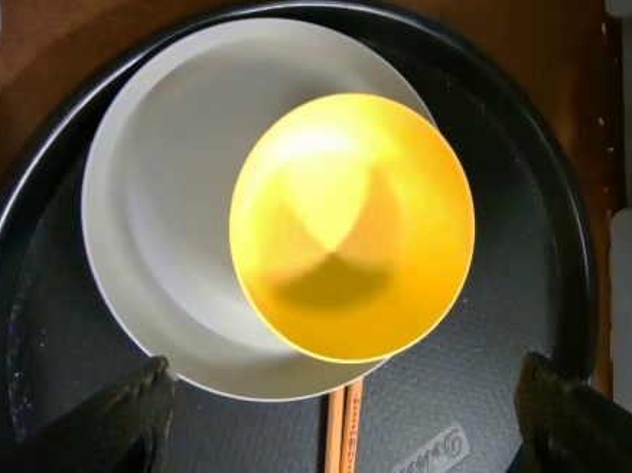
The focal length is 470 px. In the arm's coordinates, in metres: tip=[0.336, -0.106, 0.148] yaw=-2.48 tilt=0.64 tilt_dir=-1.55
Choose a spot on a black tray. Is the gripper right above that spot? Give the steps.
Black tray: pixel (45, 348)
Where the gripper would land: (222, 292)
Error right in the image ≈ -0.077 m
Error up in the image ≈ -0.022 m
Image right, in the arm's axes = (cos(yaw), sin(yaw)) = (cos(-2.48), sin(-2.48)) = (-0.789, -0.614)
Image up, in the arm's axes = (-sin(yaw), cos(yaw)) = (0.614, -0.789)
Move = error right × image right + error up × image up = -0.077 × (-0.789, -0.614) + (-0.022) × (0.614, -0.789) = (0.047, 0.065) m
Target = tip + move = (0.336, -0.106) + (0.047, 0.065) = (0.383, -0.041) m
Length of the move = √(0.047² + 0.065²) = 0.080 m
Lined up (within 0.02 m)? 0.080 ≥ 0.02, so no
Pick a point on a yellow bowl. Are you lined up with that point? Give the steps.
Yellow bowl: pixel (352, 222)
Where the gripper would land: (222, 292)
Error right in the image ≈ 0.067 m
Error up in the image ≈ 0.036 m
Image right, in the arm's axes = (cos(yaw), sin(yaw)) = (cos(-2.48), sin(-2.48)) = (-0.789, -0.614)
Image up, in the arm's axes = (-sin(yaw), cos(yaw)) = (0.614, -0.789)
Move = error right × image right + error up × image up = 0.067 × (-0.789, -0.614) + 0.036 × (0.614, -0.789) = (-0.031, -0.070) m
Target = tip + move = (0.336, -0.106) + (-0.031, -0.070) = (0.305, -0.176) m
Length of the move = √((-0.031)² + (-0.070)²) = 0.077 m
Lined up (within 0.02 m)? 0.077 ≥ 0.02, so no
